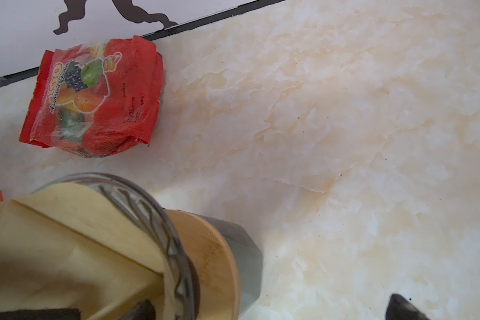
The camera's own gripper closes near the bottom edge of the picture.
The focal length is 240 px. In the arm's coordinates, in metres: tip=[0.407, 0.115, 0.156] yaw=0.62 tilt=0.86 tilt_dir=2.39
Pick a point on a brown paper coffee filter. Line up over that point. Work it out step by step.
Brown paper coffee filter: pixel (63, 237)
Going straight down, the gripper lands at: (299, 287)
Error right in the image ≈ -0.094 m
Error up in the image ≈ 0.028 m
Image right, in the arm's axes = (cos(yaw), sin(yaw)) = (cos(0.62), sin(0.62)) = (0.814, 0.581)
Image up, in the arm's axes = (-sin(yaw), cos(yaw)) = (-0.581, 0.814)
Move = error right × image right + error up × image up = -0.094 × (0.814, 0.581) + 0.028 × (-0.581, 0.814) = (-0.093, -0.032) m
Goal = tip + move = (0.407, 0.115) + (-0.093, -0.032) = (0.314, 0.083) m
Distance to move = √((-0.093)² + (-0.032)²) = 0.098 m
Lined up before the move (within 0.02 m)? 0.098 ≥ 0.02, so no
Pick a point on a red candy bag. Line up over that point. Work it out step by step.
Red candy bag: pixel (92, 99)
Going straight down, the gripper lands at: (299, 287)
Error right in the image ≈ -0.241 m
Error up in the image ≈ 0.201 m
Image right, in the arm's axes = (cos(yaw), sin(yaw)) = (cos(0.62), sin(0.62)) = (0.814, 0.581)
Image up, in the arm's axes = (-sin(yaw), cos(yaw)) = (-0.581, 0.814)
Move = error right × image right + error up × image up = -0.241 × (0.814, 0.581) + 0.201 × (-0.581, 0.814) = (-0.313, 0.024) m
Goal = tip + move = (0.407, 0.115) + (-0.313, 0.024) = (0.094, 0.139) m
Distance to move = √((-0.313)² + 0.024²) = 0.314 m
Lined up before the move (within 0.02 m)? 0.314 ≥ 0.02, so no
